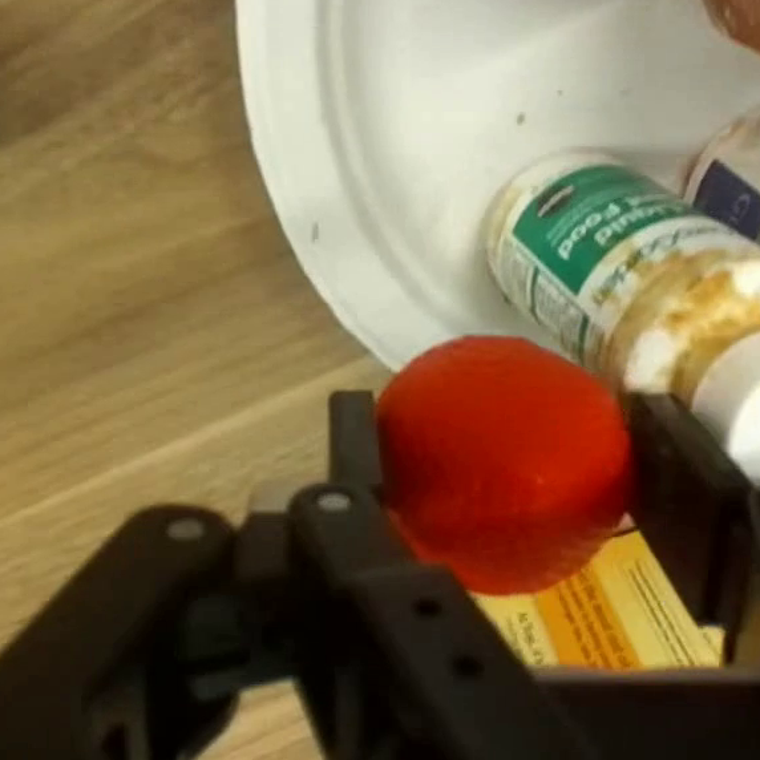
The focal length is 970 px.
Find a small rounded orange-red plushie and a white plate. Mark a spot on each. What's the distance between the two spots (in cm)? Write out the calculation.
Small rounded orange-red plushie: pixel (505, 448), depth ≈ 14.7 cm
White plate: pixel (476, 32), depth ≈ 21.5 cm
Offset across the image ≈ 8.3 cm
Depth offset = 21.5 − 14.7 = 6.8 cm
Distance = √(offset across the image² + depth offset²) = √(8.3² + 6.8²) = 10.7 cm
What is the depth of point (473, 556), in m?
0.149
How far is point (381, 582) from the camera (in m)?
0.100
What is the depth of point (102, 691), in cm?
9.1
